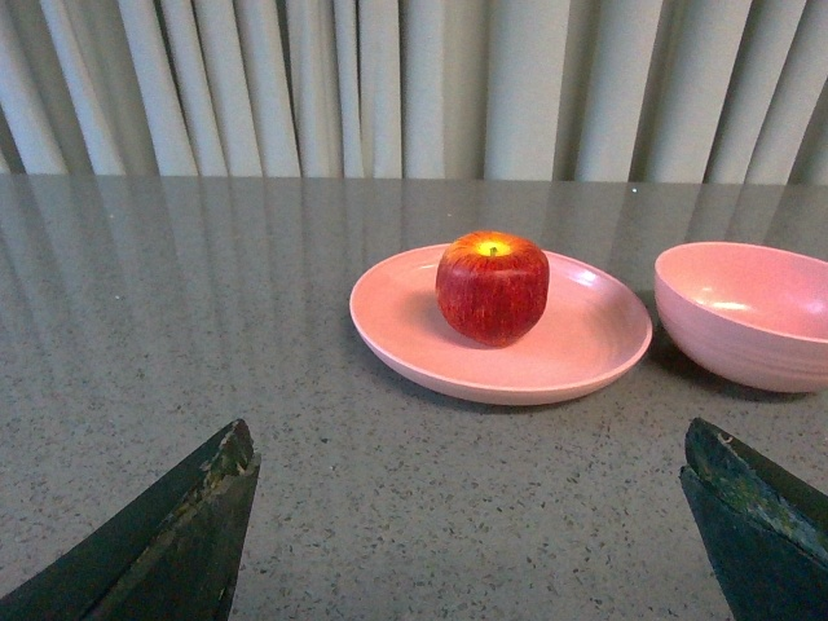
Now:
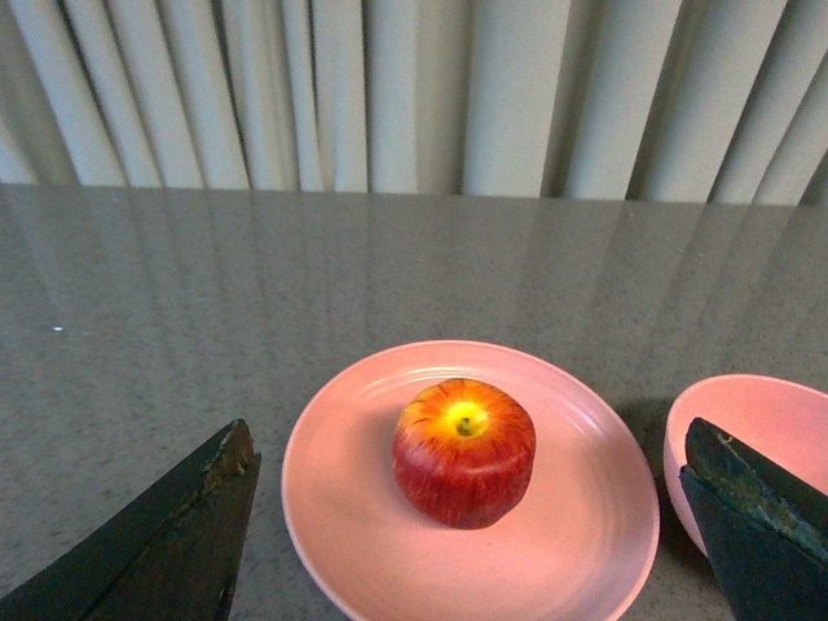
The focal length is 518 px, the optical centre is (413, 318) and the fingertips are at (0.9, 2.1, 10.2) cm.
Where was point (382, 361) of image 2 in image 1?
[423, 254]
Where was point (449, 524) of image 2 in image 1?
[483, 333]
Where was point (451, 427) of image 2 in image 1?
[482, 250]
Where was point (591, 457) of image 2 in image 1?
[598, 314]
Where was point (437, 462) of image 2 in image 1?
[472, 268]
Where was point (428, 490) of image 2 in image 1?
[466, 294]
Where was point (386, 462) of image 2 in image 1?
[429, 316]
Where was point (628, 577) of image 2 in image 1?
[627, 362]
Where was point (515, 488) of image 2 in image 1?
[534, 292]
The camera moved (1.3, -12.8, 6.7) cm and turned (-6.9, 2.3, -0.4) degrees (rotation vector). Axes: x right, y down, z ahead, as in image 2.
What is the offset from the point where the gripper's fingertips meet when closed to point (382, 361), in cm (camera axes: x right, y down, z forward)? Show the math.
In image 1: (423, 254)
Lens distortion: small
Without the rotation = (423, 254) rotated by (6.9, -2.3, 0.4) degrees = (403, 189)
Parallax in y = 189 − 361 = -172 px
Pixels from centre = 189 − 318 = -129 px
Depth = (focal length × move down − pixels from centre × move ahead) / parallax = (518 × (-12.8) − (-129) × 6.7) / (-172) = (-6630.4 − (-864.3)) / (-172) = -5766.1 / (-172) = 33.5 cm
Right of the camera = (x − centre x) × depth / focal length = (382 − 413) × 33.5 / 518 = -2.0 cm
Down from the camera = (y − centre y) × depth / focal length = (361 − 318) × 33.5 / 518 = 2.8 cm
Offset = (right, down, depth) − fingertips = (-2.0, 2.8, 33.5) − (0.9, 2.1, 10.2) = (-2.9, 0.7, 23.3) cm
Between the fingers? no
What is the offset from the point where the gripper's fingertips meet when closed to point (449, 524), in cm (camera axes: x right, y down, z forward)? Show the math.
In image 1: (483, 333)
Lens distortion: small
Without the rotation = (483, 333) rotated by (6.9, -2.3, 0.4) degrees = (462, 271)
Parallax in y = 271 − 524 = -253 px
Pixels from centre = 271 − 318 = -47 px
Depth = (focal length × move down − pixels from centre × move ahead) / parallax = (518 × (-12.8) − (-47) × 6.7) / (-253) = (-6630.4 − (-314.9)) / (-253) = -6315.5 / (-253) = 25.0 cm
Right of the camera = (x − centre x) × depth / focal length = (449 − 413) × 25.0 / 518 = 1.7 cm
Down from the camera = (y − centre y) × depth / focal length = (524 − 318) × 25.0 / 518 = 9.9 cm
Offset = (right, down, depth) − fingertips = (1.7, 9.9, 25.0) − (0.9, 2.1, 10.2) = (0.8, 7.8, 14.8) cm
Between the fingers? no
